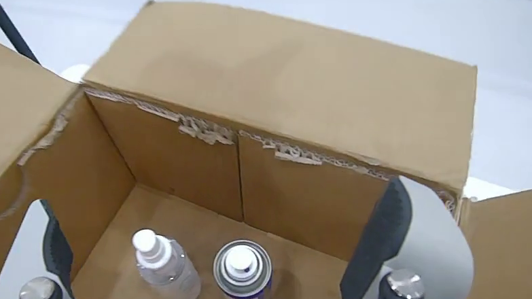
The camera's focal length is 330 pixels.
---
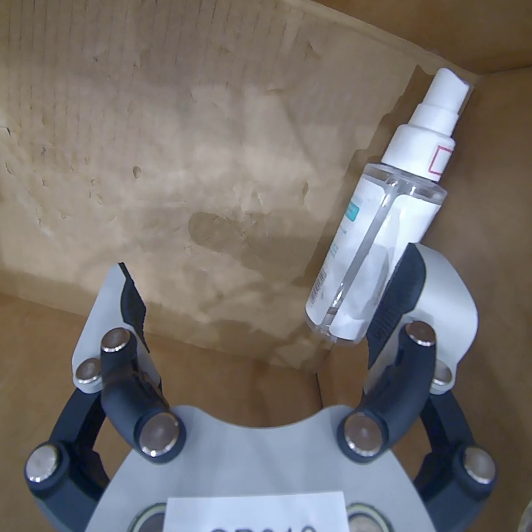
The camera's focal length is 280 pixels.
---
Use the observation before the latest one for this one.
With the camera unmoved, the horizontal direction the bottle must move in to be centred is right.
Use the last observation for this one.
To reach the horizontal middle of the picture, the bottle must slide left.
